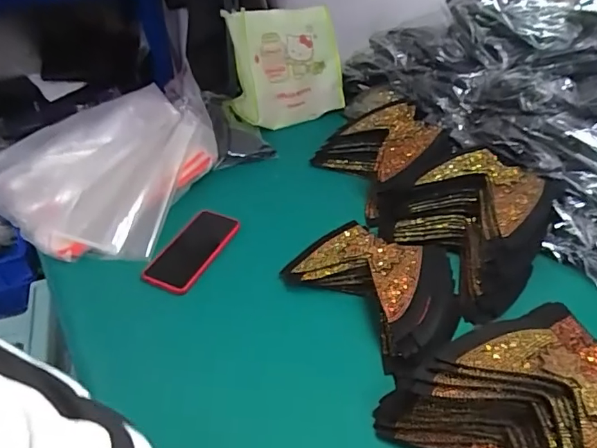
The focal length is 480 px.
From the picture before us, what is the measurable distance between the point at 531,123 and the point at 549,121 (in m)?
0.035

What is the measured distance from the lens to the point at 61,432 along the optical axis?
22.2 cm

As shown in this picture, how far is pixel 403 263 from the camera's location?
2.193 feet

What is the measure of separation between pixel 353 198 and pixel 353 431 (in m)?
0.424

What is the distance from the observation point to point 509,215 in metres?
0.666

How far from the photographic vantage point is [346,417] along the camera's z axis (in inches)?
22.97

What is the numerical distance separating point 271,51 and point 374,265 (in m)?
0.551

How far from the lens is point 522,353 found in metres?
0.517

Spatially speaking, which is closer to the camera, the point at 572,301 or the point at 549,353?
the point at 549,353

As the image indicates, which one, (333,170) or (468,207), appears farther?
(333,170)

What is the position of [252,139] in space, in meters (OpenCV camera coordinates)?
(-0.092, -0.172, 0.970)

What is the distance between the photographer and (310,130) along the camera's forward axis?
3.453 feet

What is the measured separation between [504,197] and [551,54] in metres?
0.208

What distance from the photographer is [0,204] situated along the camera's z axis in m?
0.828

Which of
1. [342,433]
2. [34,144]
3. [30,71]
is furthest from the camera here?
[30,71]

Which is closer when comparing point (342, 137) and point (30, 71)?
point (342, 137)

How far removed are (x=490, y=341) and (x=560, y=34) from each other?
43.8 cm

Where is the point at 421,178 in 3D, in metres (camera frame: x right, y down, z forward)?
(0.196, -0.073, 0.760)

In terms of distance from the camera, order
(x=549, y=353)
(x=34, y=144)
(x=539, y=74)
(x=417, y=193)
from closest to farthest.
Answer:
(x=549, y=353), (x=539, y=74), (x=417, y=193), (x=34, y=144)

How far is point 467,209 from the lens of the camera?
0.741 metres

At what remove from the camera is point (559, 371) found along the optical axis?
495 mm

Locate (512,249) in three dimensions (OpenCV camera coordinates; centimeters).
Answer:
(29.4, 3.5, 65.4)

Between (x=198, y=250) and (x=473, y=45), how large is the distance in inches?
21.33
